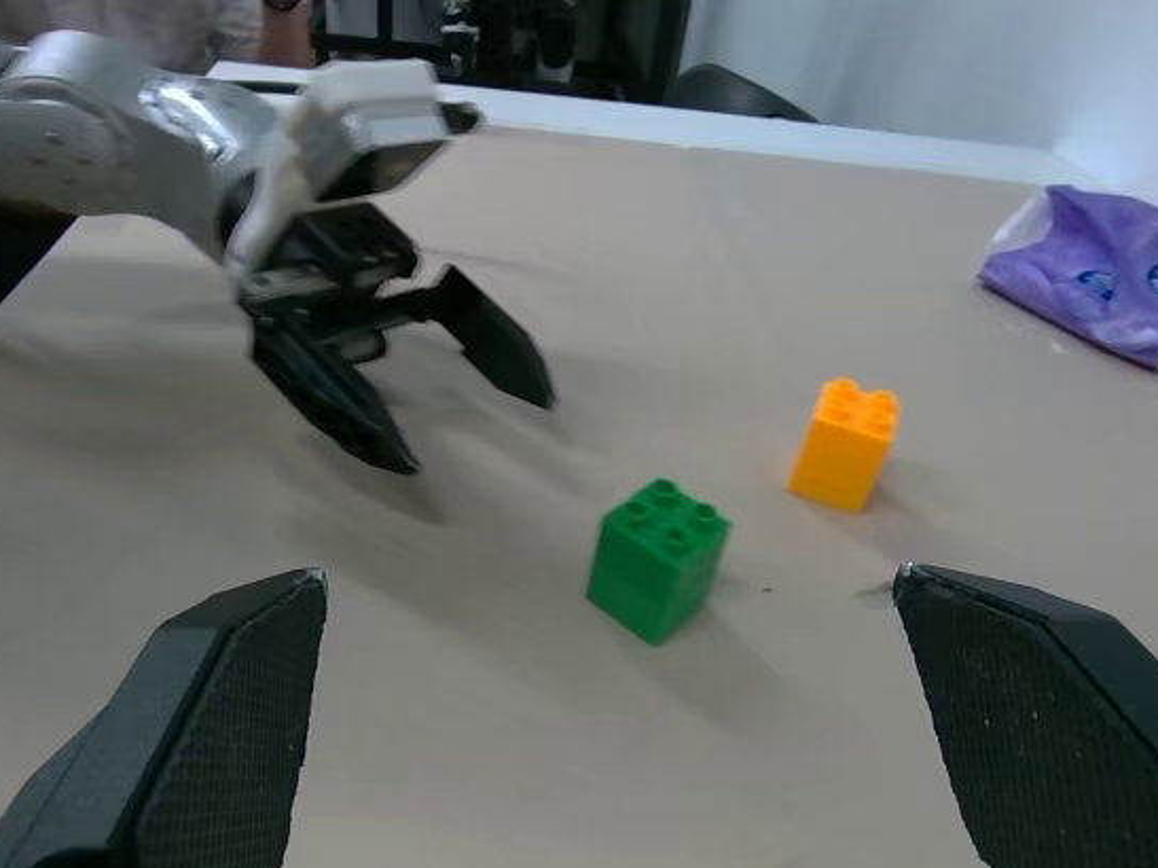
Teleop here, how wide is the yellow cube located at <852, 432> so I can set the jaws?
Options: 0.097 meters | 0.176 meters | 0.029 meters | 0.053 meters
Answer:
0.029 meters
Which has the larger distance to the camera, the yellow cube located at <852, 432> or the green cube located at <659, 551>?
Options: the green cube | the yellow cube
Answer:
the yellow cube
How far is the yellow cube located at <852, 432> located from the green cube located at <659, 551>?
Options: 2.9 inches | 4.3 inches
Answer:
4.3 inches
